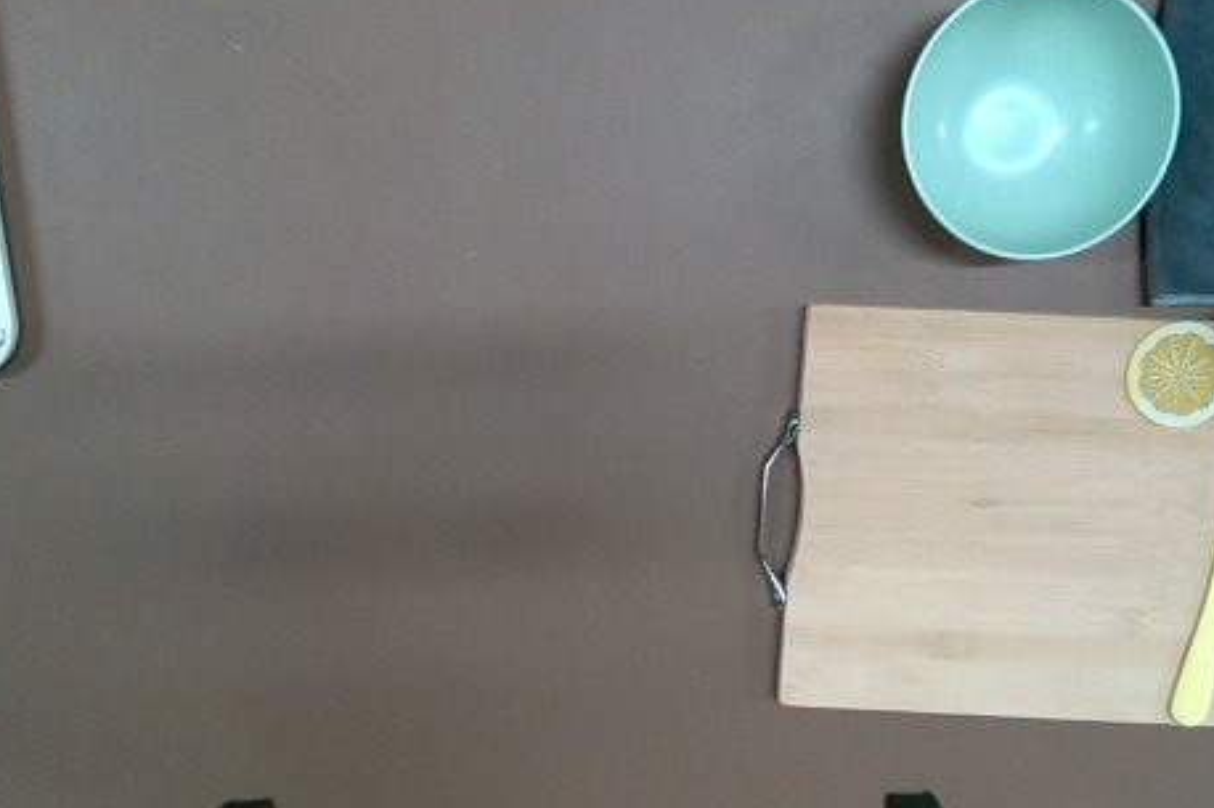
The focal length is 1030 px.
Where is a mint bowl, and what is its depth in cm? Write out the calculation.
Location: (1043, 115)
Opposite edges: (902, 117), (1178, 117)
Span in the image = 1178 − 902 = 276 px
Physical span ≈ 13.2 cm
Depth = focal length × physical span ÷ span in the image = 1030 × 13.2 ÷ 276 = 49.3 cm
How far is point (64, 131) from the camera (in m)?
0.554
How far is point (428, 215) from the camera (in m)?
0.558
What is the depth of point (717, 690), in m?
0.613
